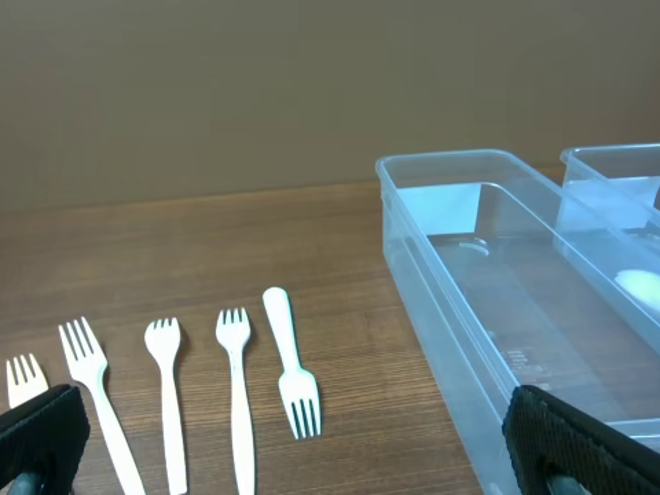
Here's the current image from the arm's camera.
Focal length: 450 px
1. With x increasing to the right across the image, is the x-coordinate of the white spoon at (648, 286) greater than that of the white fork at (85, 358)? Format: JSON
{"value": "yes"}
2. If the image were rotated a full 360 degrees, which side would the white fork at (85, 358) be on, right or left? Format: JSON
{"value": "left"}
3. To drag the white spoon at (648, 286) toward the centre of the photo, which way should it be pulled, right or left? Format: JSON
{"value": "left"}
